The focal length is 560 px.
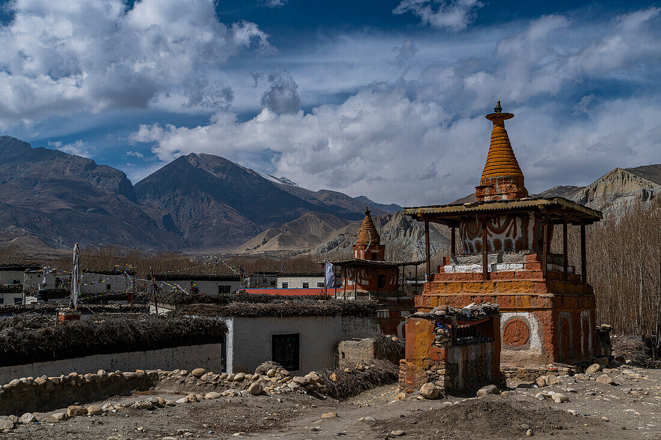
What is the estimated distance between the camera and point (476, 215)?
18500 mm

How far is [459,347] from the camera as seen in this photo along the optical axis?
1301 cm

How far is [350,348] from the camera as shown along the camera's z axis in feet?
66.3

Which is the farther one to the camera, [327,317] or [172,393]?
[327,317]

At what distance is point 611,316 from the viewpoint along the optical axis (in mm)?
33344

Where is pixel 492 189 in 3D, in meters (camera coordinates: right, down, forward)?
(5.60, -1.04, 19.50)

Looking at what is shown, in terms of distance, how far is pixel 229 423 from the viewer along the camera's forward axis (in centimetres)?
1082

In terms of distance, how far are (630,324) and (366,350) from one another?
830 inches

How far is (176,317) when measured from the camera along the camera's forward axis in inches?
707

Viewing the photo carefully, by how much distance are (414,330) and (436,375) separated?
1.10m

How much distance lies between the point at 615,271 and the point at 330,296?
60.0 feet

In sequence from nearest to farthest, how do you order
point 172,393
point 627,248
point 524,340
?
point 172,393 < point 524,340 < point 627,248

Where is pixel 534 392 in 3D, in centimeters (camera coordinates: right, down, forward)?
(477, 403, 1317)

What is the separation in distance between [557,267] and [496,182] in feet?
11.5

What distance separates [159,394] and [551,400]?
8976mm

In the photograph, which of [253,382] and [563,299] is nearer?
[253,382]

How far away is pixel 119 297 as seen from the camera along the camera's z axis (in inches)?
1443

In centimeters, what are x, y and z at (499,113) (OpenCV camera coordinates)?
(613, -388, 2042)

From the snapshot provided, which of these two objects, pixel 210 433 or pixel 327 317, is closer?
pixel 210 433

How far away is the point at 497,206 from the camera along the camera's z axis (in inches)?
687

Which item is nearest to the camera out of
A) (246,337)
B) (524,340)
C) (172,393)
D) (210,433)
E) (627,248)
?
(210,433)

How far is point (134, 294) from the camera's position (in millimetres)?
31375

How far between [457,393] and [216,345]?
26.9 feet
